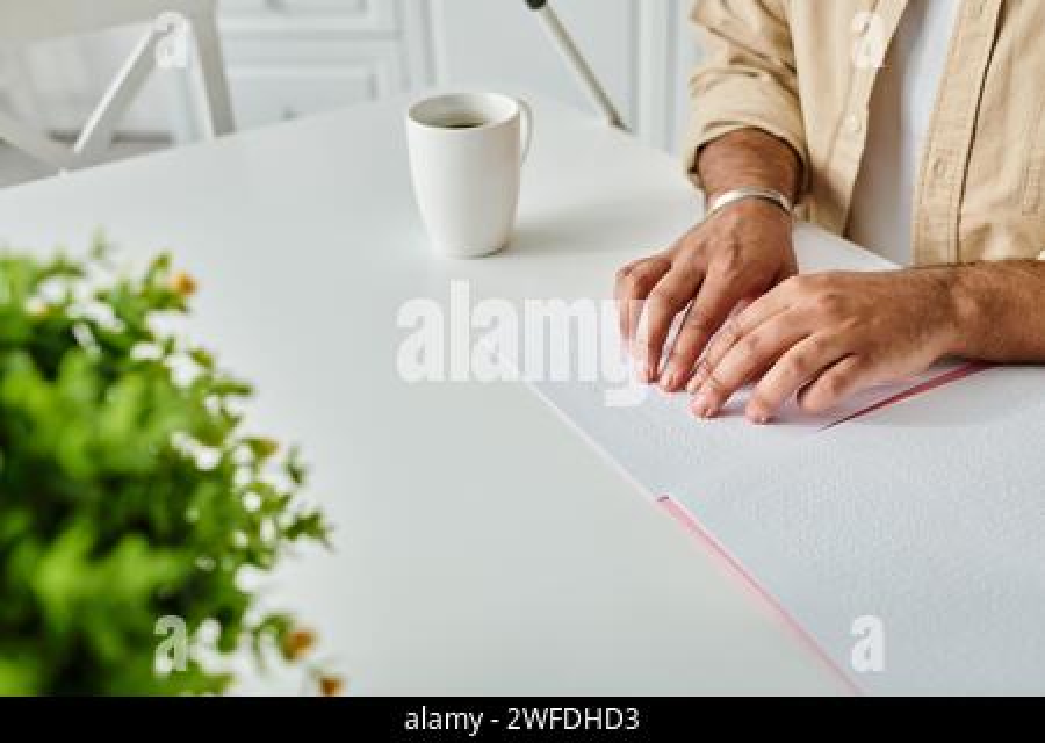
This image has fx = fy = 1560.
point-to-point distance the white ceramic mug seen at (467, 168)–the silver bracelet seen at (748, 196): 21 cm
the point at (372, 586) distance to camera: 83 cm
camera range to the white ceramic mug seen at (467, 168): 105 cm
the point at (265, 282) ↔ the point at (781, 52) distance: 48 cm
